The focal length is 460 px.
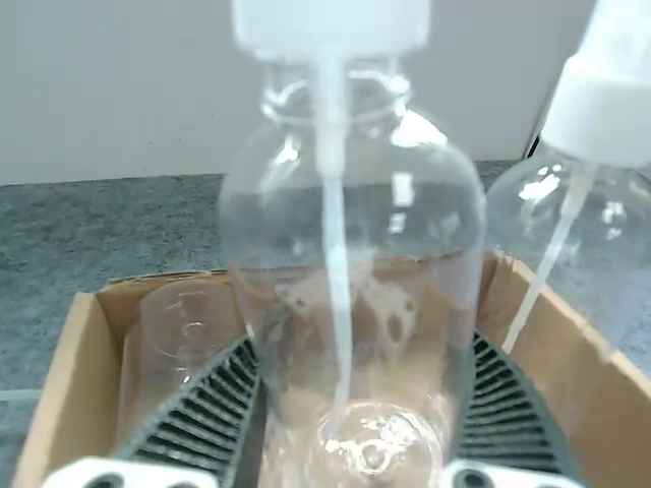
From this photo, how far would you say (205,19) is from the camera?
1.436ft

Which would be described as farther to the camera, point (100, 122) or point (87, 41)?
point (100, 122)

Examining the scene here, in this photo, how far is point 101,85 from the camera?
0.466m

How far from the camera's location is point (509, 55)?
49.6 centimetres

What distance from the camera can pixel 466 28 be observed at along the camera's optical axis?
471 mm

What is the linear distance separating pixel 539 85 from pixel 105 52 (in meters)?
0.462

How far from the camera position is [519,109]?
21.18 inches

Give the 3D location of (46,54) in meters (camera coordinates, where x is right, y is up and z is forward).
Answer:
(-0.280, 0.182, 0.439)

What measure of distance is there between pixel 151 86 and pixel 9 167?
0.185m

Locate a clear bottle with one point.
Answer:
(350, 275)

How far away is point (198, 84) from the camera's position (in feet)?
1.581

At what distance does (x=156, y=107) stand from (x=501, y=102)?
0.384m

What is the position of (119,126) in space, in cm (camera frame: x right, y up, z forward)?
(-23.5, 12.6, 49.4)

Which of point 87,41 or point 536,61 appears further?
point 536,61

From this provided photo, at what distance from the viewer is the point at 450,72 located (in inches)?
19.63

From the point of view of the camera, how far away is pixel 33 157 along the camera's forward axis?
0.498 meters

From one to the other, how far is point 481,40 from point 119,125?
0.394m
